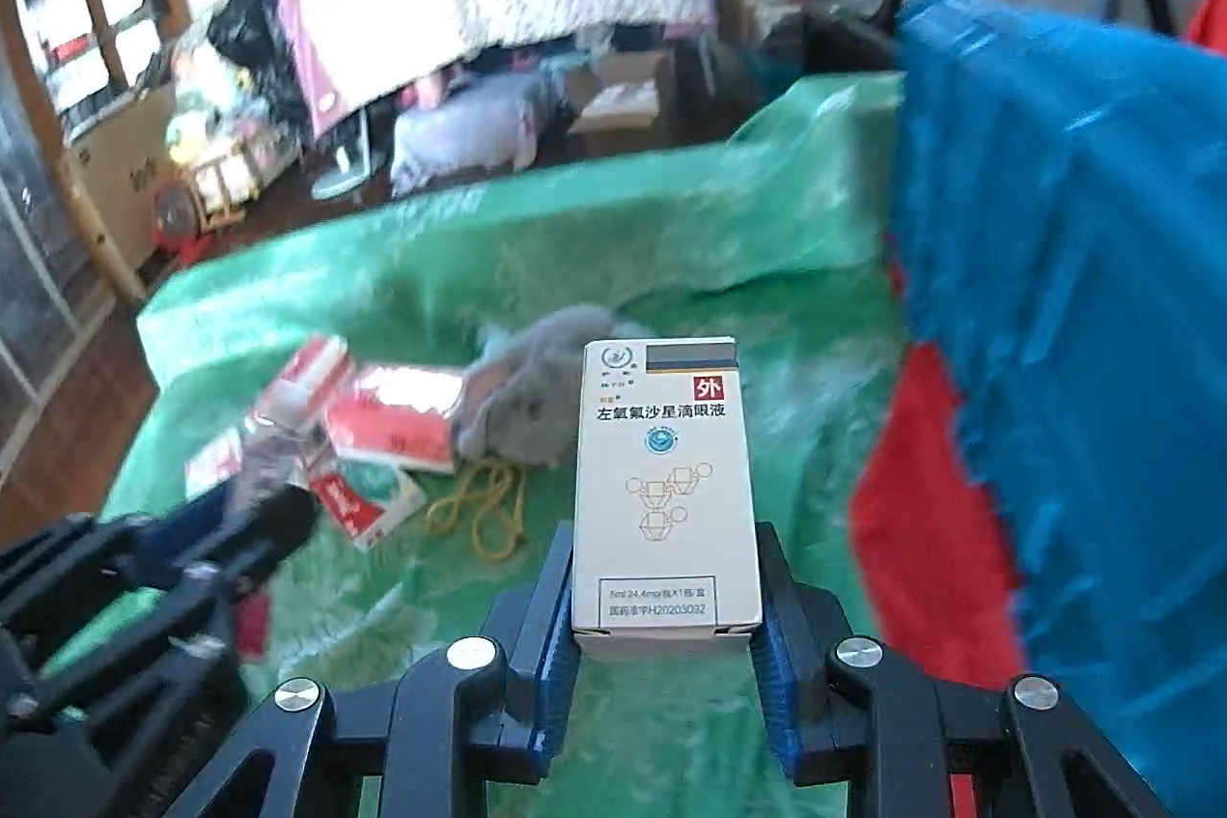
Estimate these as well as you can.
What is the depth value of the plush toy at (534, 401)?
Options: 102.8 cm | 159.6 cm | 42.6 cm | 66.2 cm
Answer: 42.6 cm
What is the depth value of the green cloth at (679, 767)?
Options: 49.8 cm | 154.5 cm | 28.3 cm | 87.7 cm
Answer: 28.3 cm
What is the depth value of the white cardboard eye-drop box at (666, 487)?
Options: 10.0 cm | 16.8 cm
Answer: 10.0 cm
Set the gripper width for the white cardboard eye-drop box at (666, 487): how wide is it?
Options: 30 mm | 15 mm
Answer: 30 mm
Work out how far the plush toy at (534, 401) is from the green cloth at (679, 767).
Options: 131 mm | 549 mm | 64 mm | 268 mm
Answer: 268 mm
